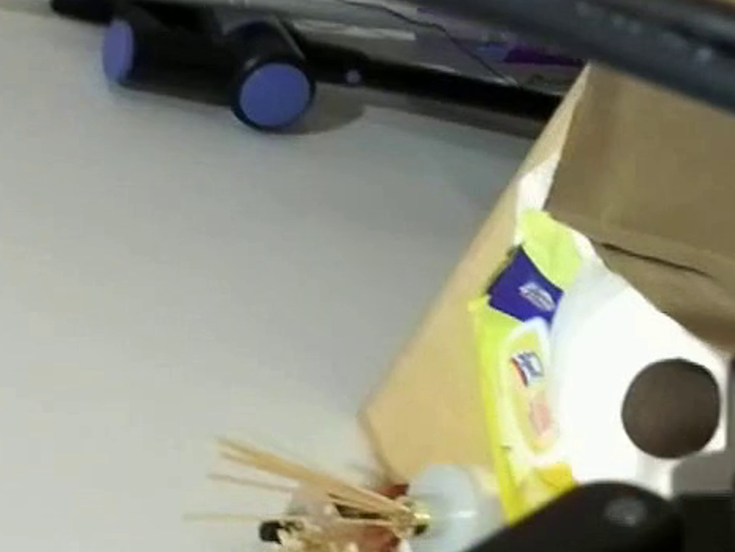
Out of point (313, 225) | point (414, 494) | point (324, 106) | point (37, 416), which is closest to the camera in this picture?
point (414, 494)

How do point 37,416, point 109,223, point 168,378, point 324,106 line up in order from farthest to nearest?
point 324,106 > point 109,223 > point 168,378 > point 37,416

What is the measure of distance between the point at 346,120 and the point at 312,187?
8.03 inches

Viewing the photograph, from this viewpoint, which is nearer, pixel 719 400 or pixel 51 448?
pixel 719 400

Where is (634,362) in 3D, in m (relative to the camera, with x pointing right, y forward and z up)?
(0.097, 0.414, -0.032)

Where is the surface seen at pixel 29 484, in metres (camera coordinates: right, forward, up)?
(-0.225, 0.847, -0.144)

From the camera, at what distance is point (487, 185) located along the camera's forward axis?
5.240 feet

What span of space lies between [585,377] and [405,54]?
1142mm

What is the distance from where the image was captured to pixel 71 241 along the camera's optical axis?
3.556ft

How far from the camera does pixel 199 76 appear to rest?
4.381 feet

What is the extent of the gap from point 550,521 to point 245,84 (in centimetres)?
125.0

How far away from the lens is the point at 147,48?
1.305 meters

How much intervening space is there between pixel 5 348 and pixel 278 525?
0.860ft

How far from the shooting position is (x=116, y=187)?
1.180 meters

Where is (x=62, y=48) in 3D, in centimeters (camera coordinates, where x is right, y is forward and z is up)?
(-31.5, 133.5, 24.1)

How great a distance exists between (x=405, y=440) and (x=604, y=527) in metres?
0.866

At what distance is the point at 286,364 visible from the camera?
1073mm

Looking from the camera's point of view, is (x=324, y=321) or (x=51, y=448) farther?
(x=324, y=321)

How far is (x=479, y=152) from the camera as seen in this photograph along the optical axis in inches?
65.52

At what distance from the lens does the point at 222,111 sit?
139.0cm

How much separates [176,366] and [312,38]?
565 mm

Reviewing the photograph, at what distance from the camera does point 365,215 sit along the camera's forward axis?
136.9 centimetres

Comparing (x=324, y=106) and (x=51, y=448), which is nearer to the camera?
(x=51, y=448)
